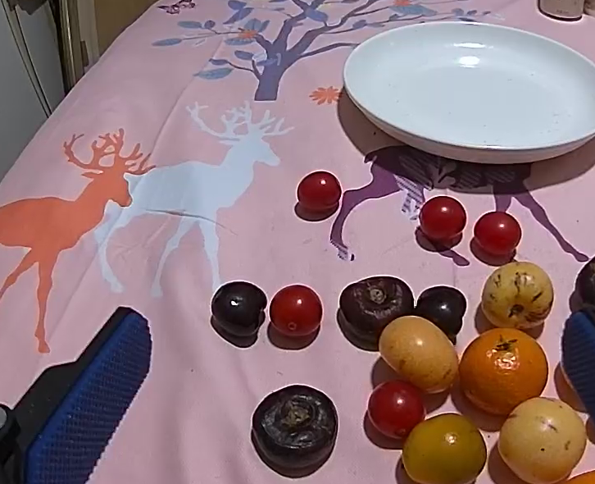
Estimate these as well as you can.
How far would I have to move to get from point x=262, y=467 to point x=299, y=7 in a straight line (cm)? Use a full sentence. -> As the crow flies, point x=262, y=467 to point x=299, y=7 is 63 cm.
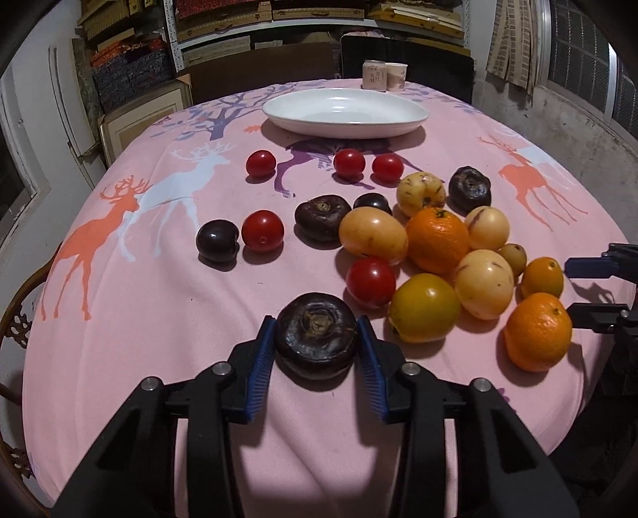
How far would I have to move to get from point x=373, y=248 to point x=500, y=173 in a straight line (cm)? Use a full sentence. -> As the crow flies, point x=373, y=248 to point x=500, y=173 is 27 cm.
